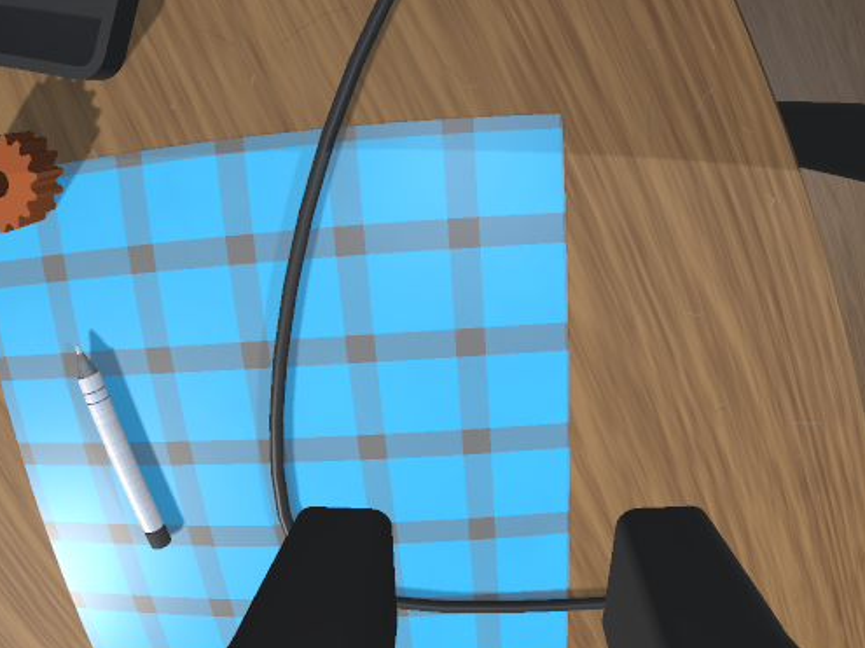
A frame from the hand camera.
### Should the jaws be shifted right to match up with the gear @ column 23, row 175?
no

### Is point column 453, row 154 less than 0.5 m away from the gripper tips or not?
yes

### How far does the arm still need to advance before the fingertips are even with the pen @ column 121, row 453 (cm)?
19.5 cm forward.

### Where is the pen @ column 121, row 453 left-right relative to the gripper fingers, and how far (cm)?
Roughly 15.8 cm left for the pen @ column 121, row 453.

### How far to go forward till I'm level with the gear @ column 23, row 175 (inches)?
Approximately 7.3 in.

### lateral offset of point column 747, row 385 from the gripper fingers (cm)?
That's 11.8 cm right.

